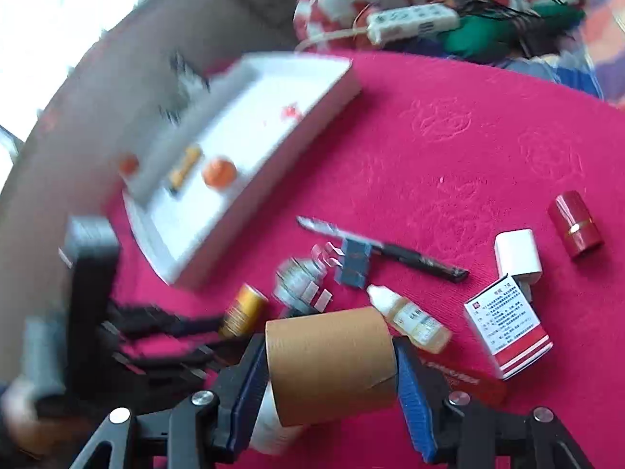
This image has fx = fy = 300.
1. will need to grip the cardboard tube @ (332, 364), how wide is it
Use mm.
The cardboard tube @ (332, 364): about 46 millimeters.
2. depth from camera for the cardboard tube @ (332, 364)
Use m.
Close to 0.101 meters.
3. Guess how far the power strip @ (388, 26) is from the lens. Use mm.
The power strip @ (388, 26) sits about 298 millimeters away.
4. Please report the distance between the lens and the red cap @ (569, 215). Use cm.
Somewhere near 14.1 centimeters.
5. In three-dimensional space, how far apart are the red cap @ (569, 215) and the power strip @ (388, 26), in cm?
Roughly 33.5 centimeters.
